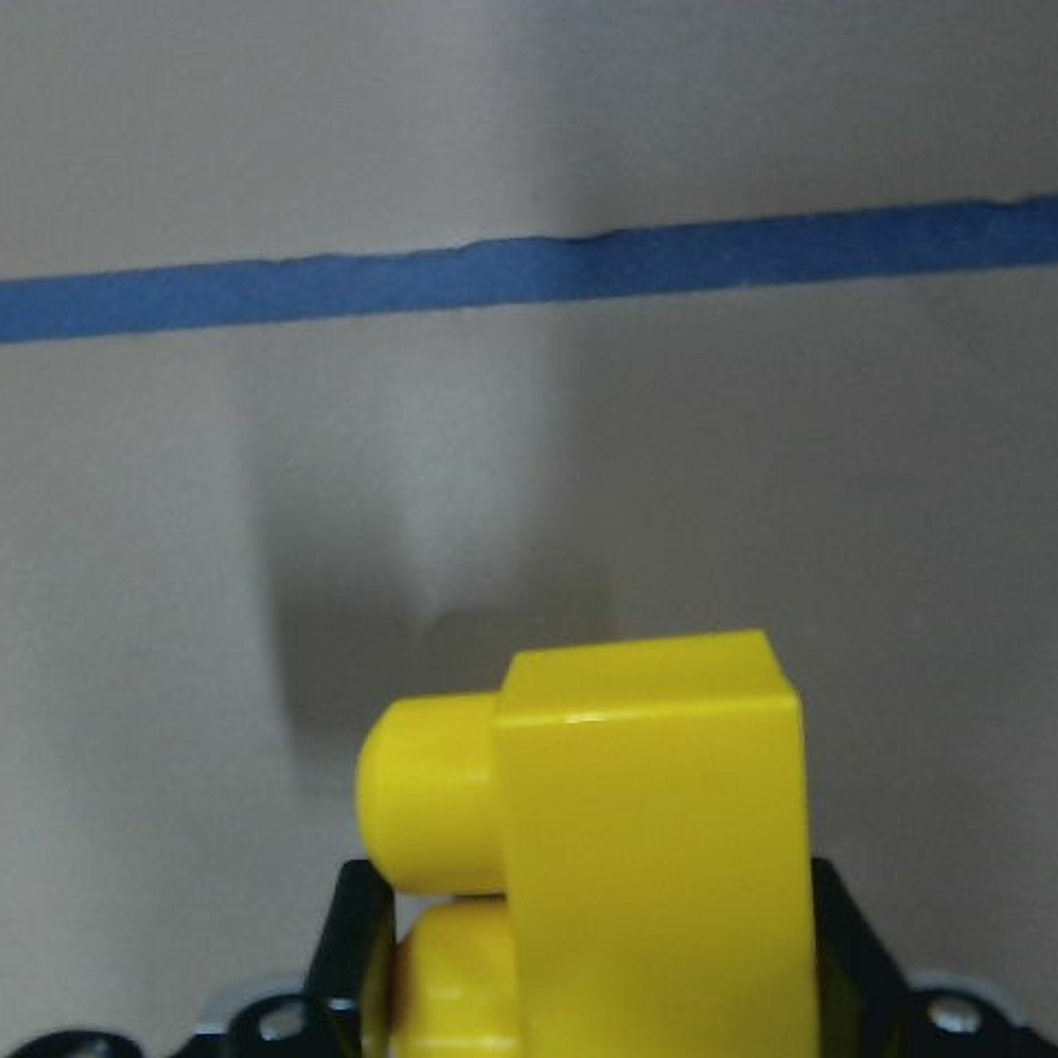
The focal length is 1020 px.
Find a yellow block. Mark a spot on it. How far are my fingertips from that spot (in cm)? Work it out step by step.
Where the fingertips would meet: pixel (594, 899), depth ≈ 16.0 cm
Yellow block: pixel (620, 792), depth ≈ 12.7 cm
Forward = object depth - fingertip depth = 12.7 - 16.0 = -3.3 cm
Right of the fingertips ≈ 0.1 cm
Down from the fingertips ≈ -2.5 cm
Distance = sqrt(forward^2 + right^2 + down^2) = sqrt((-3.3)^2 + 0.1^2 + (-2.5)^2) = 4.1 cm
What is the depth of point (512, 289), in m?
0.16
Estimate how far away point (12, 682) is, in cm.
17.9
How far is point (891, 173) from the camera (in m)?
0.15
